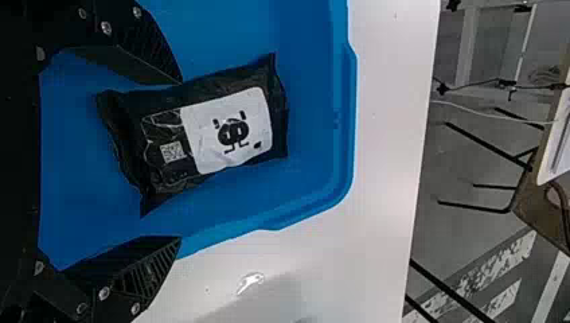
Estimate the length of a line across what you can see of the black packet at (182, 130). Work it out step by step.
Actual span ≈ 13.7 cm
Edge pixels: (116, 156), (284, 91)
Span in pixels = sqrt((284 - 116)^2 + (156 - 91)^2) = 180 px
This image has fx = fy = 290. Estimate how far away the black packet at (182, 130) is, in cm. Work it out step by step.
Distance = focal length * actual span / span in pixels = 290 * 13.7 / 180 = 22.1 cm
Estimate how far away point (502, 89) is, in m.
0.872
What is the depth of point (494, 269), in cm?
280.8
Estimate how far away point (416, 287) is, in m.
2.167
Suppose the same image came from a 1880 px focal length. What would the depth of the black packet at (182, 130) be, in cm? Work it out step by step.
Distance = focal length * actual span / span in pixels = 1880 * 13.7 / 180 = 143.1 cm
